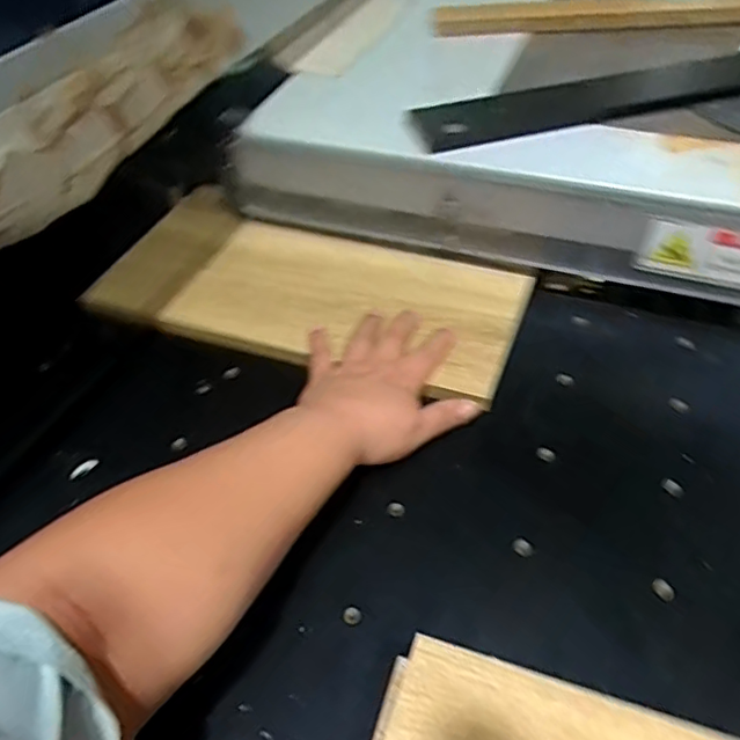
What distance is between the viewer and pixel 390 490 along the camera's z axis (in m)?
0.449

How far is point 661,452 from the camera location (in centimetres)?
45.9

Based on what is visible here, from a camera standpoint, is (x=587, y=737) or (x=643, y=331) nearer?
(x=587, y=737)

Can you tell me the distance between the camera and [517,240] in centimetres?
56.0

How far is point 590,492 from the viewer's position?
439 mm

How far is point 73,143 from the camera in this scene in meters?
0.438

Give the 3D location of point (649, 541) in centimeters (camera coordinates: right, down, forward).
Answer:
(17.3, 10.6, 41.2)

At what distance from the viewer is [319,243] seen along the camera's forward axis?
0.618 m

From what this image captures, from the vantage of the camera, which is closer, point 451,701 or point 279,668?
point 451,701

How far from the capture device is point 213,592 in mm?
324

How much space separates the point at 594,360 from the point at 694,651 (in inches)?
8.83

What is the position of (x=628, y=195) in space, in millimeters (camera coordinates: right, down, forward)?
(194, -131, 498)

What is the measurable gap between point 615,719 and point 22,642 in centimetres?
25.0

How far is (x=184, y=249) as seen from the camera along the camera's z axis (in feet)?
2.137

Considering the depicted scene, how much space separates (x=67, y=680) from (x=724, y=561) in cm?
35.7

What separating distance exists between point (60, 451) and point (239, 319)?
0.171m

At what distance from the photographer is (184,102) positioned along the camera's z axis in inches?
21.06

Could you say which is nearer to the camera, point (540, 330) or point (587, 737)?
point (587, 737)

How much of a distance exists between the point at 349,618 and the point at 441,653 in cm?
8.0

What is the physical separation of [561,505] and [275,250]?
1.094 feet

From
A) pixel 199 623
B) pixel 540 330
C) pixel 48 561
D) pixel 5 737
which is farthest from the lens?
pixel 540 330

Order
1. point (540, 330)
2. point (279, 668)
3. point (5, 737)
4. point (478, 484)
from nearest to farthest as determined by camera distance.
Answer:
point (5, 737), point (279, 668), point (478, 484), point (540, 330)

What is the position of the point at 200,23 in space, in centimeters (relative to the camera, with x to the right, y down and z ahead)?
(-12.8, -26.2, 50.9)
